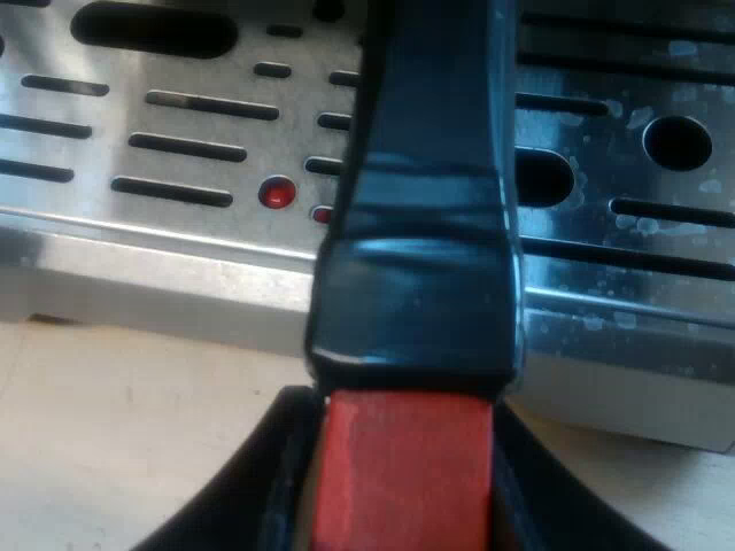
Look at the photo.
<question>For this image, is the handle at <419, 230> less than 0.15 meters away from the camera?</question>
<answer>Yes.</answer>
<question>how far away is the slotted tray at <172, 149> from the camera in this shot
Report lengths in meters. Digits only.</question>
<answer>0.21</answer>
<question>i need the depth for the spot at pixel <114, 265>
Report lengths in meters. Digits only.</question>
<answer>0.20</answer>
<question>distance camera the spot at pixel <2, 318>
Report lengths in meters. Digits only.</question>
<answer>0.25</answer>
